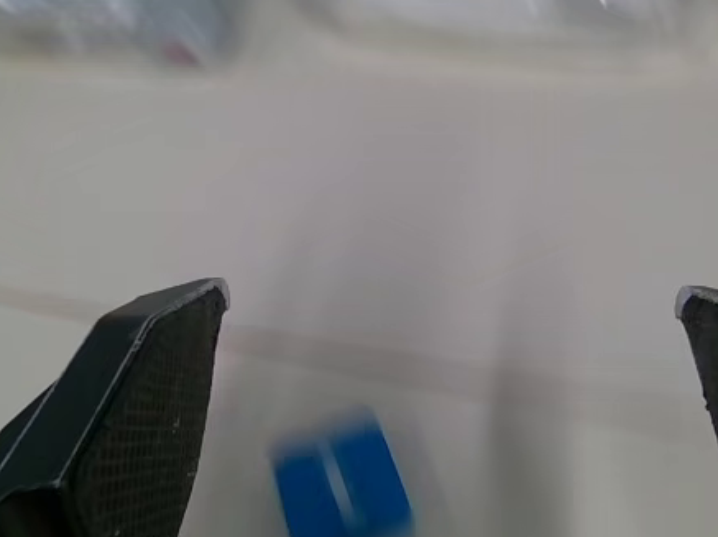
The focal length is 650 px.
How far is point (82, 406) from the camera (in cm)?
6.3
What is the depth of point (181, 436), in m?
0.081
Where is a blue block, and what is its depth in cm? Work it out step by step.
Pixel: (342, 495)
Endpoints: (284, 513), (397, 473)
Size in the image = sqrt((397 - 284)^2 + (513 - 473)^2) = 120 px
Real size ≈ 2.7 cm
Depth = focal length * real size / size in the image = 650 * 2.7 / 120 = 14.6 cm
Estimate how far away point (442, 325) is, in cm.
18.8
